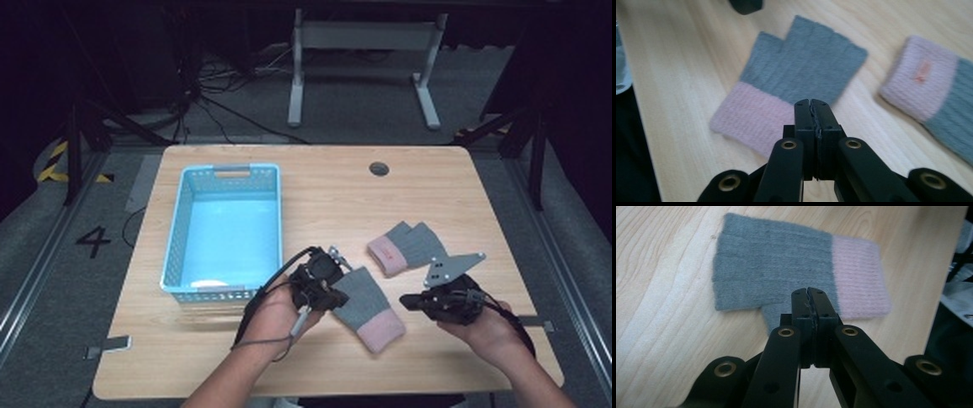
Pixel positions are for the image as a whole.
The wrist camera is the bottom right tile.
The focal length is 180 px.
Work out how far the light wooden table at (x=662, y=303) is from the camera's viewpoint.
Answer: 0.144 metres.
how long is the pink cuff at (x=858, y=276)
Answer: 0.079 metres.
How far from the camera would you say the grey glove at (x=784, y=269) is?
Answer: 0.161 metres.
